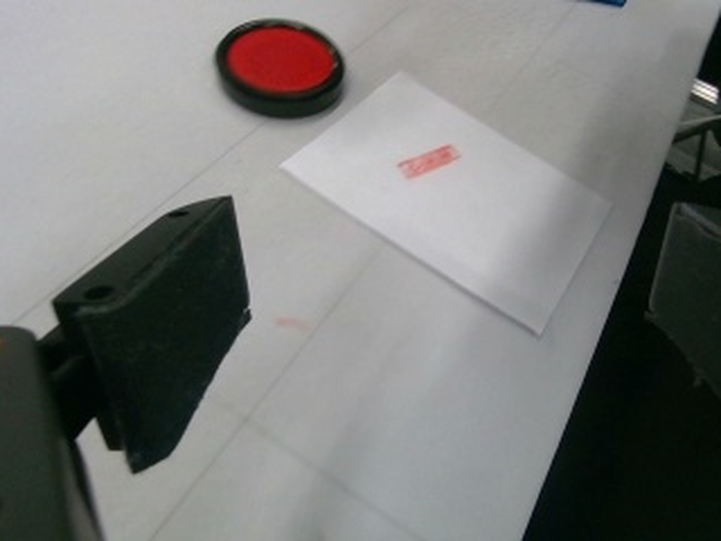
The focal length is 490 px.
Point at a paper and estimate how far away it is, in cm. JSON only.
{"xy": [460, 197], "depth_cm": 25.6}
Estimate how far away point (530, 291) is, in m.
0.233
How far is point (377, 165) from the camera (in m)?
0.256
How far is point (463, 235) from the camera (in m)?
0.243
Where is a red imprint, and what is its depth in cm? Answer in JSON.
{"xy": [429, 163], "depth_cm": 26.4}
